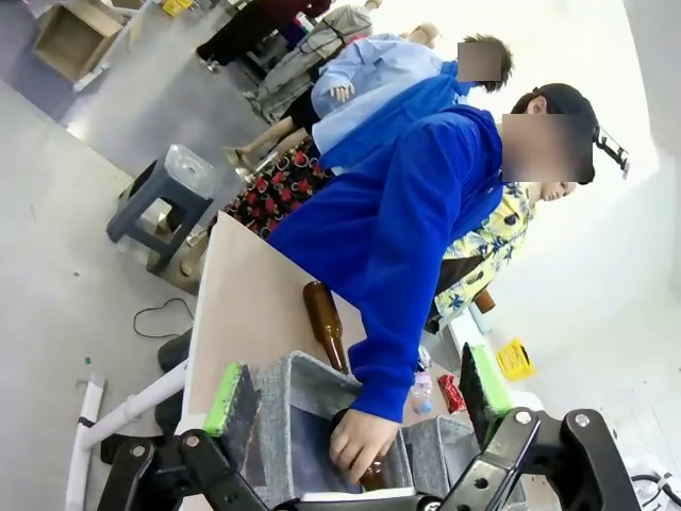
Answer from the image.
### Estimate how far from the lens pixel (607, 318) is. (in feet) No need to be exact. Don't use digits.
Ten feet

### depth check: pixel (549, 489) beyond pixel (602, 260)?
No

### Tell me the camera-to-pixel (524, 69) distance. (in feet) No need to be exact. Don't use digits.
Nine feet

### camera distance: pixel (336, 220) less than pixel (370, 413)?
No

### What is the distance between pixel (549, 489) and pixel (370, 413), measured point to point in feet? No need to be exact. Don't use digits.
Nine feet

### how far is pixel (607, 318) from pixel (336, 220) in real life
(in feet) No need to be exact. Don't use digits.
Eleven feet

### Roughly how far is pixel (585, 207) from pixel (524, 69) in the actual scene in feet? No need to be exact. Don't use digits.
Four feet

